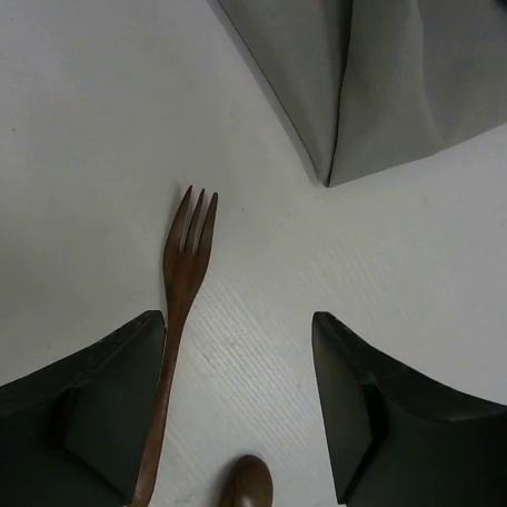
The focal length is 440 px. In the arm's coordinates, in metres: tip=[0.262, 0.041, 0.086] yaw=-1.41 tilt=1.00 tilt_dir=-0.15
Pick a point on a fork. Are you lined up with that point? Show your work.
Fork: pixel (187, 255)
Going straight down, the gripper lands at: (182, 311)
Gap right in the image ≈ 0.003 m
Gap up in the image ≈ 0.029 m
Image right, in the arm's axes = (cos(yaw), sin(yaw)) = (cos(-1.41), sin(-1.41)) = (0.160, -0.987)
Image up, in the arm's axes = (-sin(yaw), cos(yaw)) = (0.987, 0.160)
Move = gap right × image right + gap up × image up = 0.003 × (0.160, -0.987) + 0.029 × (0.987, 0.160) = (0.029, 0.002) m
New position = tip + move = (0.262, 0.041) + (0.029, 0.002) = (0.291, 0.043) m
Distance to move = √(0.029² + 0.002²) = 0.029 m
Lined up (within 0.02 m)? 0.029 ≥ 0.02, so no
